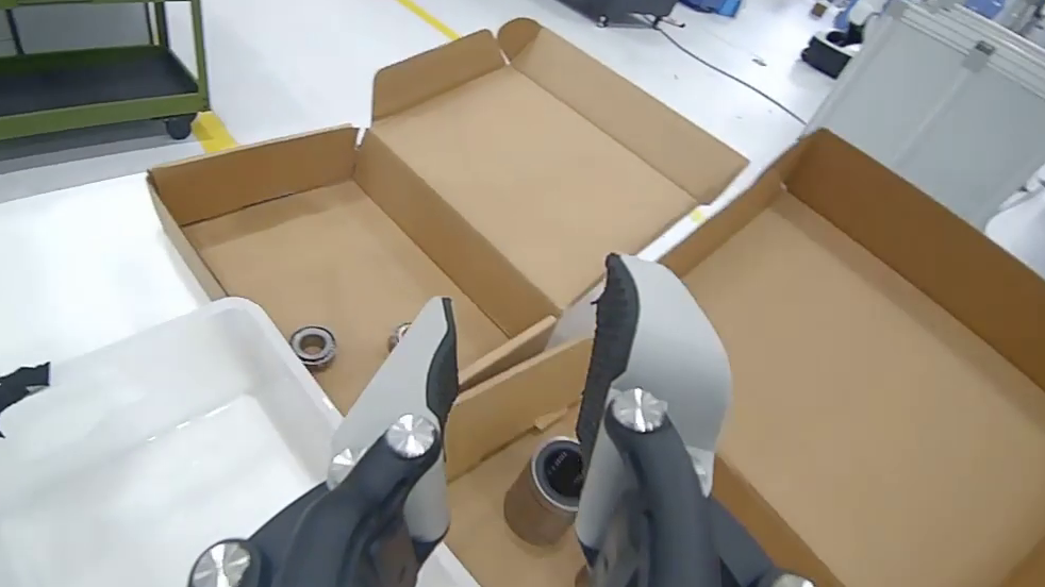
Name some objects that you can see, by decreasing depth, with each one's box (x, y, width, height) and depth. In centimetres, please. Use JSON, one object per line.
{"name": "open cardboard box", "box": [149, 19, 597, 391], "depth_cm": 51.7}
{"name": "metal cylinder", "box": [289, 325, 47, 47], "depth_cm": 42.5}
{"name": "metal cylinder", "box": [504, 437, 79, 109], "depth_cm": 32.2}

